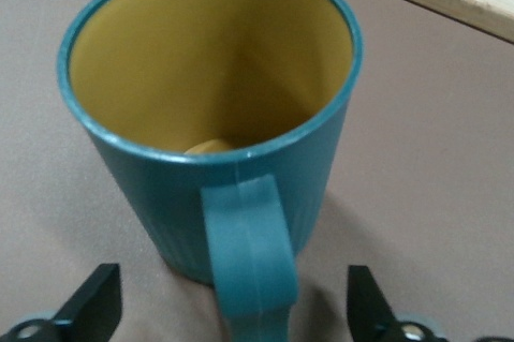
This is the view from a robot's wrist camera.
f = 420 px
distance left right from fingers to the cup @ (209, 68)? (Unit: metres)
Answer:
0.010 m left
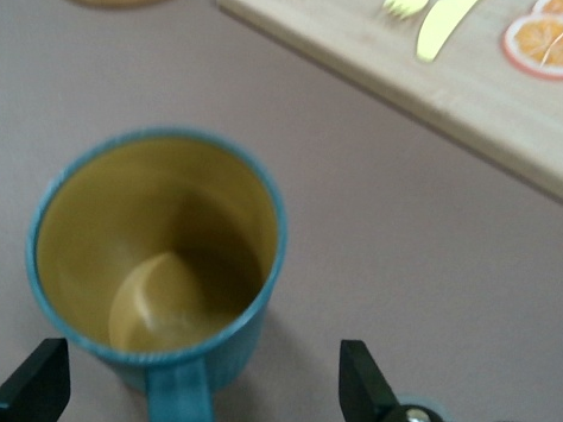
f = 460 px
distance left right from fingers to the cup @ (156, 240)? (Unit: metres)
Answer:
0.028 m left
